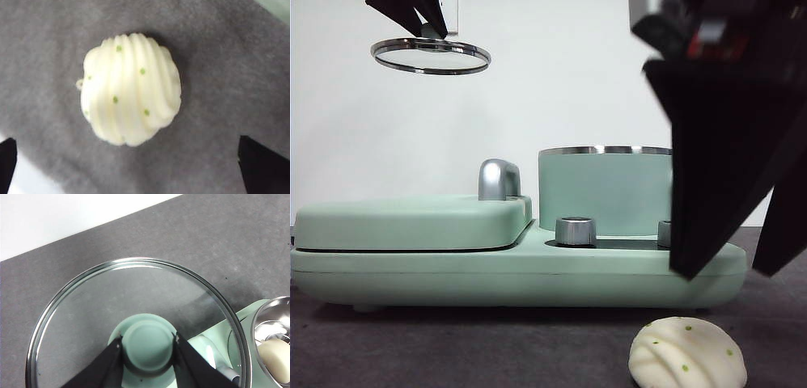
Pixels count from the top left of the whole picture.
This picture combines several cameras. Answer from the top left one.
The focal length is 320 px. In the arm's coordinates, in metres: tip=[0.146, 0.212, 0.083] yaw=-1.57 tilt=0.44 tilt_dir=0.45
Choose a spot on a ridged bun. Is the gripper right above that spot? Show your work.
Ridged bun: at (130, 88)
Going straight down, the gripper lands at: (143, 132)
Error right in the picture ≈ -0.006 m
Error up in the picture ≈ 0.022 m
Picture right, in the arm's axes = (cos(yaw), sin(yaw)) = (cos(-1.57), sin(-1.57)) = (0.001, -1.000)
Picture up, in the arm's axes = (-sin(yaw), cos(yaw)) = (1.000, 0.001)
Move = error right × picture right + error up × picture up = -0.006 × (0.001, -1.000) + 0.022 × (1.000, 0.001) = (0.022, 0.006) m
Target = tip + move = (0.146, 0.212) + (0.022, 0.006) = (0.168, 0.218) m
Length of the move = √(0.022² + 0.006²) = 0.023 m
Lined up (within 0.02 m)? 0.023 ≥ 0.02, so no
